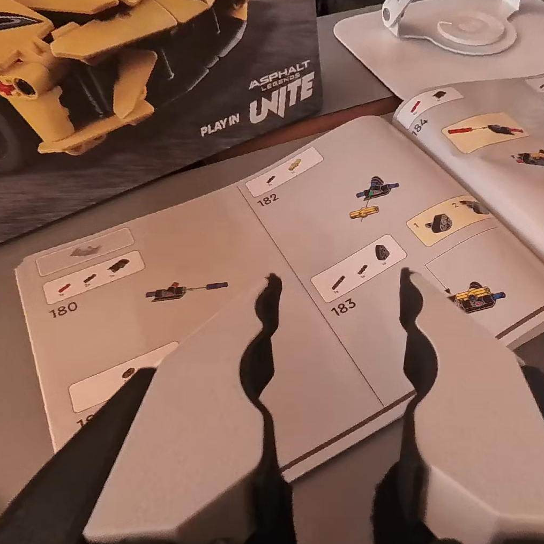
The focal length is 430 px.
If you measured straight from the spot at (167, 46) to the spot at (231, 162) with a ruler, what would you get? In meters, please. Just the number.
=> 0.080
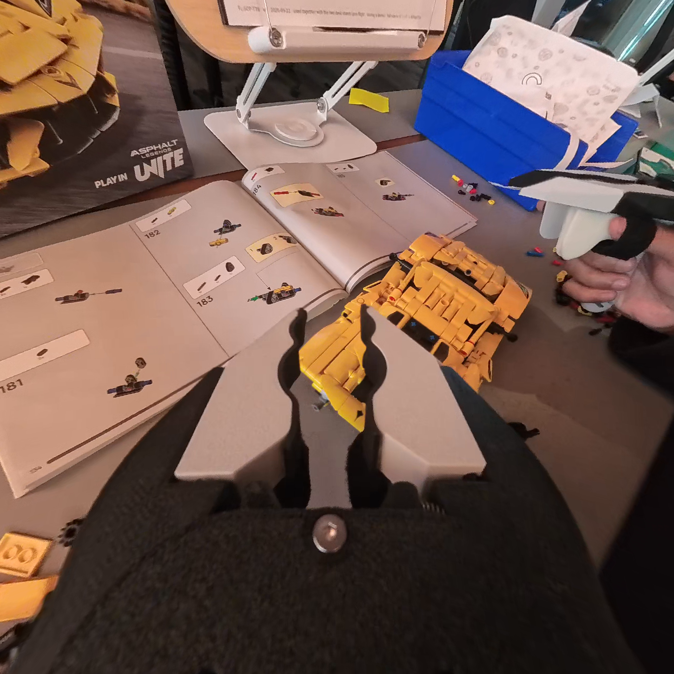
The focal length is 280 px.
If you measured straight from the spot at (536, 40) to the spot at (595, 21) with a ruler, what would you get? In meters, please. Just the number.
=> 6.847
